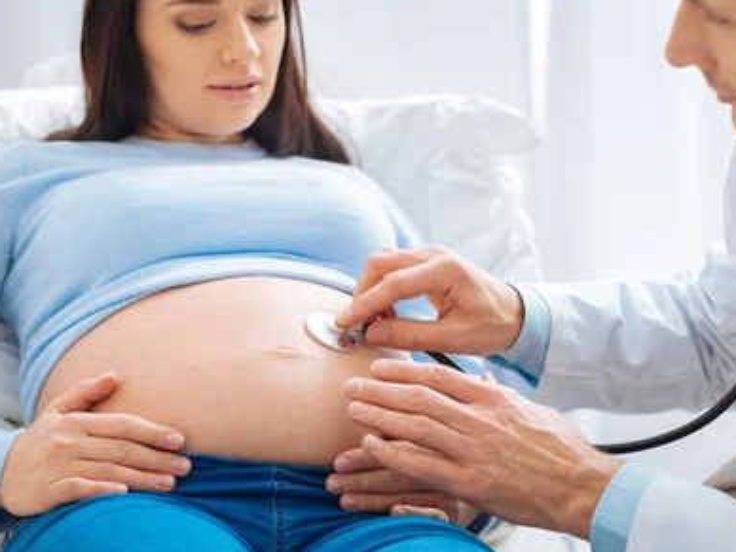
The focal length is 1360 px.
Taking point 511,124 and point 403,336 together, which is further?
point 511,124

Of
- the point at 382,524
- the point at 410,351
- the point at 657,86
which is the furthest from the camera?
the point at 657,86

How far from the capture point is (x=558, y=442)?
1.25 metres

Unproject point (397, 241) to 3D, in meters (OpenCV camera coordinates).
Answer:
(0.04, -0.04, 1.78)

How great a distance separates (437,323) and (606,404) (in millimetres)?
293

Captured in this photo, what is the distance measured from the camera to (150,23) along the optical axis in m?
1.68

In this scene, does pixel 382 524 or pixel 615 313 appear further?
pixel 615 313

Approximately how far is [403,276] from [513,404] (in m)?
0.20

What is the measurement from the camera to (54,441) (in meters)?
1.29

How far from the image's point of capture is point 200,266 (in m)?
1.51

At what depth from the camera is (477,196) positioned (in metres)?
1.96

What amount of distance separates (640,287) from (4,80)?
4.28 feet

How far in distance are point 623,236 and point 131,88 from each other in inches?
40.3

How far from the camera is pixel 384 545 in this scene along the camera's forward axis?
4.06 ft

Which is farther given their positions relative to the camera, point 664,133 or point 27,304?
point 664,133

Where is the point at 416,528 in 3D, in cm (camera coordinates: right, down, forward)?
(5, 23, 127)

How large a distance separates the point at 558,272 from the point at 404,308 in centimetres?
90

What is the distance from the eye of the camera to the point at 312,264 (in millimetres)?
1581

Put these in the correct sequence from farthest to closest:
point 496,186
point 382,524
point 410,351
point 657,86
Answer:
point 657,86
point 496,186
point 410,351
point 382,524

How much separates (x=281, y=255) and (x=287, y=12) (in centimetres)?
38

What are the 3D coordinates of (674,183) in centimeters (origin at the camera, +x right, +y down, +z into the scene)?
(53, -16, 239)

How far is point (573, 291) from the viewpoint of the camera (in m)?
1.63

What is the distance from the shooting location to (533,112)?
2415mm
